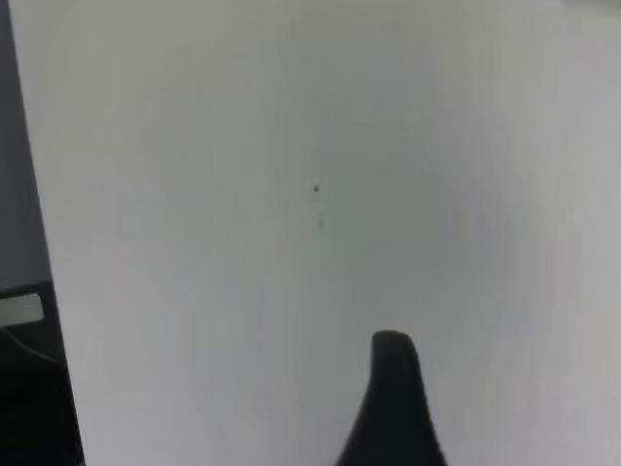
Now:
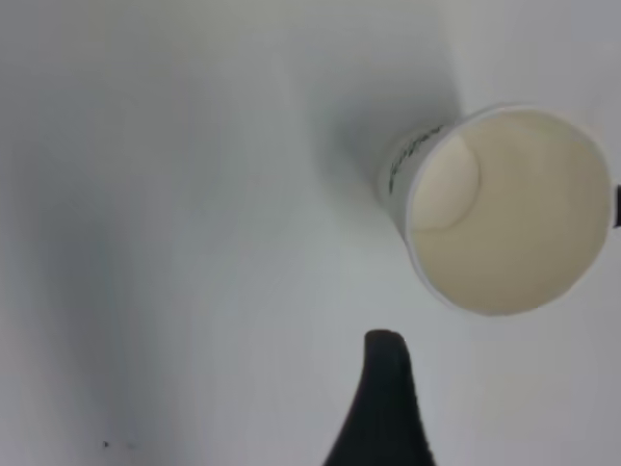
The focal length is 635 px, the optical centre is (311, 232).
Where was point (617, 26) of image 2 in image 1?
out of view
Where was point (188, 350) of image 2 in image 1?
[410, 112]
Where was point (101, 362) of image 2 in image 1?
[334, 116]
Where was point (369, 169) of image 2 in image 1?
out of view
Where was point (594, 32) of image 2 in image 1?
out of view
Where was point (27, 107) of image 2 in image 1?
out of view
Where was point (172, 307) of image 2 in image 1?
[401, 68]
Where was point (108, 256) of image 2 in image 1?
[355, 15]
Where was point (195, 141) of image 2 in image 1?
out of view
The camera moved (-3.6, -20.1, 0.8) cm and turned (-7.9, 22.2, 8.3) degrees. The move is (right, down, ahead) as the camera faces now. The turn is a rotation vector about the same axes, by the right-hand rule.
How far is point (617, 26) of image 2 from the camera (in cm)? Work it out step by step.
In image 1: out of view, so can't triangulate
Estimated depth ~ 36.5 cm
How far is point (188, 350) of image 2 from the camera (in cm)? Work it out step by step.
In image 1: (410, 112)
Lens distortion: small
Without the rotation = (410, 112) rotated by (7.9, -22.2, -8.3) degrees = (133, 18)
Disparity in y = 18 - 350 = -332 px
Pixels from centre = 18 - 232 = -214 px
Depth = (focal length * move down - pixels from centre * move ahead) / disparity = (635 * (-20.1) - (-214) * 0.8) / (-332) = (-12763.5 - (-171.2)) / (-332) = -12592.3 / (-332) = 37.9 cm
